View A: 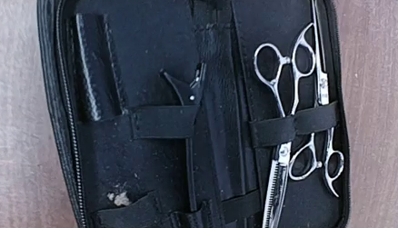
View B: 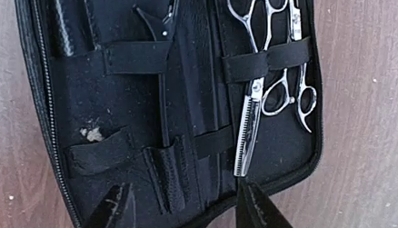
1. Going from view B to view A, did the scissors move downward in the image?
Yes.
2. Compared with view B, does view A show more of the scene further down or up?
Up.
